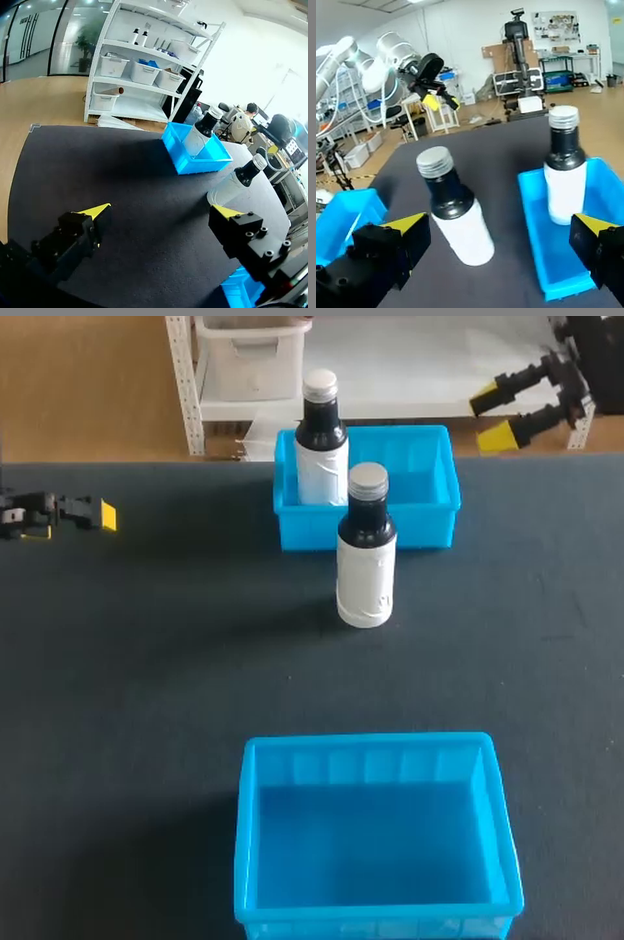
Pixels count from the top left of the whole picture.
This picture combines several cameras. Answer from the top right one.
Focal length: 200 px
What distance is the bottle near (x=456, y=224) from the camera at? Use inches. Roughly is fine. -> 9
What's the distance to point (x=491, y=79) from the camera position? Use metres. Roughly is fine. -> 3.99
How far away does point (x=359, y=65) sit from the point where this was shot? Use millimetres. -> 668
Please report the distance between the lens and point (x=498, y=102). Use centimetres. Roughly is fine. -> 363
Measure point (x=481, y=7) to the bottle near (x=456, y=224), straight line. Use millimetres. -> 4471
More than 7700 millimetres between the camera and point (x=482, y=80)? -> no
